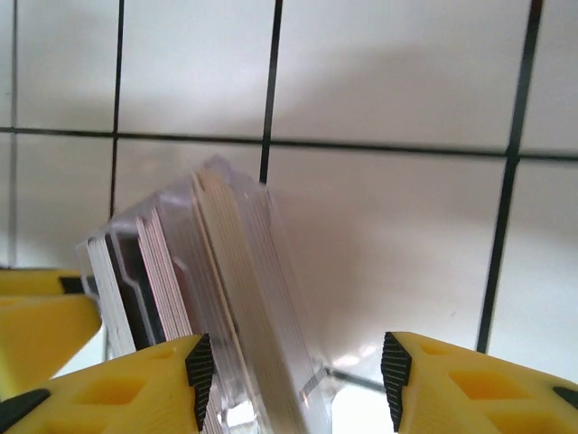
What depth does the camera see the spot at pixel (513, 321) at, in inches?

about 5.1in

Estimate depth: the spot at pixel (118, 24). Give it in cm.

about 20.0cm

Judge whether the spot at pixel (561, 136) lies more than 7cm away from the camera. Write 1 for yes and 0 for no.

1

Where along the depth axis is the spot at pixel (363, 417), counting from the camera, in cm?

about 15.5cm

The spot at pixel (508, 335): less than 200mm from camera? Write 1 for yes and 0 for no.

1

